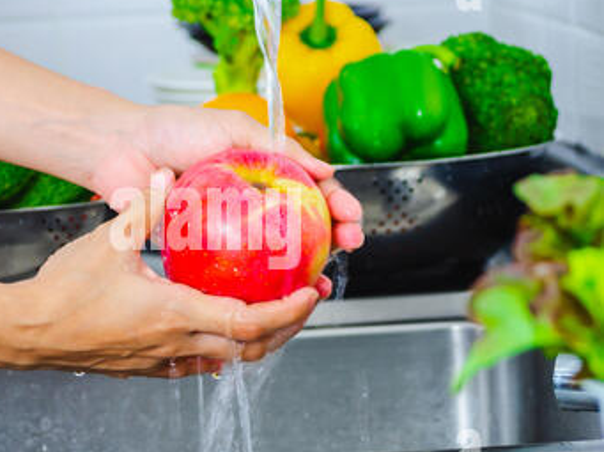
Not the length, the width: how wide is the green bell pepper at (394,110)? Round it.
0.08 m

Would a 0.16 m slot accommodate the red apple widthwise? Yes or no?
yes

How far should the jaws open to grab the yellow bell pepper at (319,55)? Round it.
0.08 m

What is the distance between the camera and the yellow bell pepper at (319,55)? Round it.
1.06 m

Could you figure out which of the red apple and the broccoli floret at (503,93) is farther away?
the broccoli floret

